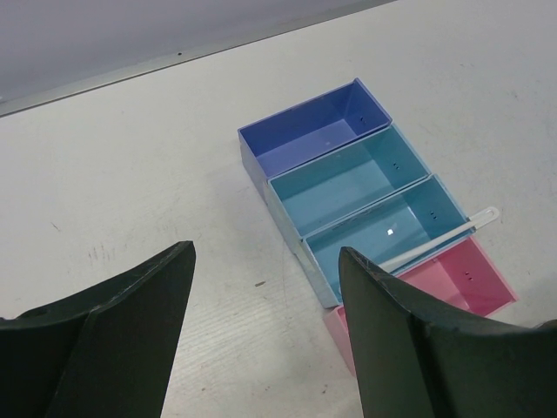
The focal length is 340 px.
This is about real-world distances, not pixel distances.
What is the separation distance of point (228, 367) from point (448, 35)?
1.988 feet

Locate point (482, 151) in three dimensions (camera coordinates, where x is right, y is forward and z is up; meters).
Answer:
(0.291, 0.479, 0.086)

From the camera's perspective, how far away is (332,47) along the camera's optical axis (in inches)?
21.32

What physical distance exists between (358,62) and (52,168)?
0.46 metres

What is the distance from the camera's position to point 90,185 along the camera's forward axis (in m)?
0.43

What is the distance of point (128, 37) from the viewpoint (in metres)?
0.50

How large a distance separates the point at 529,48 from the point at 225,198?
0.56m

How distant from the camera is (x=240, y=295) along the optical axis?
39.1 centimetres

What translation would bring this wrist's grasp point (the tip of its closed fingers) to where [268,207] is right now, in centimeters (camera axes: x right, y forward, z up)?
(-0.5, 27.5, 2.4)

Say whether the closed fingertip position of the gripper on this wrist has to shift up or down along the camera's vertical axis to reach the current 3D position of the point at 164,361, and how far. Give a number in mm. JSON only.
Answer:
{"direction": "down", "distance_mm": 33}

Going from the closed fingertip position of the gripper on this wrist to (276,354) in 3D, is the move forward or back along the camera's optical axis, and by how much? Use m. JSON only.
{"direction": "forward", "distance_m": 0.219}

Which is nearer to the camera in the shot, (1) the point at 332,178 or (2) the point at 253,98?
(1) the point at 332,178

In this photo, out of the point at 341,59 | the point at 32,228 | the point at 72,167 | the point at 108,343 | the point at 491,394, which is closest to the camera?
the point at 491,394

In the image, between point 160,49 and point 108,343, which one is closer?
point 108,343

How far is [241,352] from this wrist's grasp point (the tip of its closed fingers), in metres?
0.26

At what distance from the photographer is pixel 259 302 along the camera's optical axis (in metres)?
0.39

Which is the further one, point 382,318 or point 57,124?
point 57,124

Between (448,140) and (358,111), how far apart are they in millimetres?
147

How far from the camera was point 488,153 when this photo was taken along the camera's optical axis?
0.48 metres

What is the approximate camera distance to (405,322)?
0.07m

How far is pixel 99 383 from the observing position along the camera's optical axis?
0.241 ft

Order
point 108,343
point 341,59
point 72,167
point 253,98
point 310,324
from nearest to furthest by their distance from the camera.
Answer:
1. point 108,343
2. point 310,324
3. point 72,167
4. point 253,98
5. point 341,59

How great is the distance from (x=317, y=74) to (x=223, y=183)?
0.752 ft

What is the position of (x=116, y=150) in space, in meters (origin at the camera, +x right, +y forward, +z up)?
(-0.215, 0.455, 0.084)

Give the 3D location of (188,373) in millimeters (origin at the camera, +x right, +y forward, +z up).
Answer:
(-93, 358, -169)

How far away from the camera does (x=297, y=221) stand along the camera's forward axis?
42.2 cm

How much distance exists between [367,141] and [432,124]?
0.512 ft
